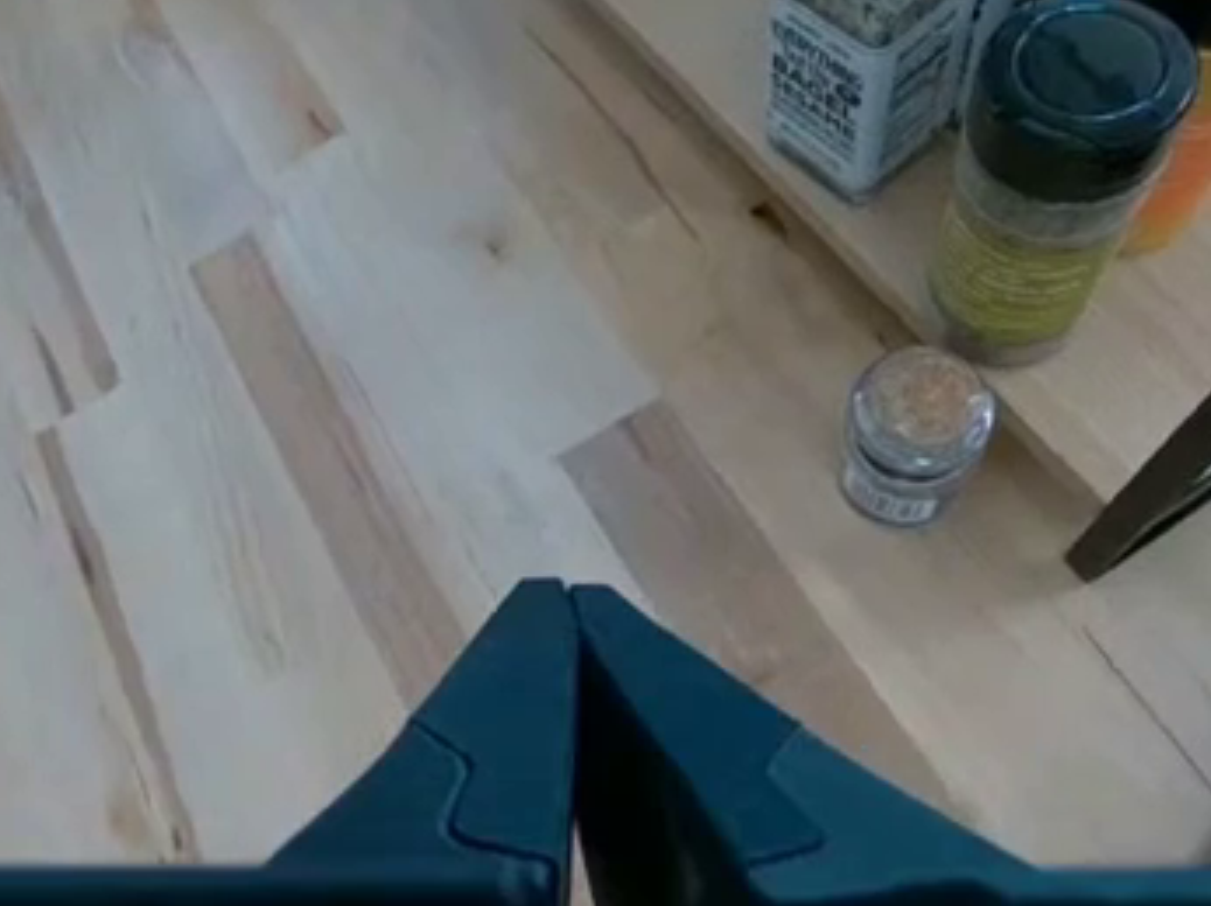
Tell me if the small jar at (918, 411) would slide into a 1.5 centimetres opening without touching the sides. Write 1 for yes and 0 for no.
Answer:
0
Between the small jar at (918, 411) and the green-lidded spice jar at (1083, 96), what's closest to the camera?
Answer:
The green-lidded spice jar
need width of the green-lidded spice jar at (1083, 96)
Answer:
4.4 centimetres
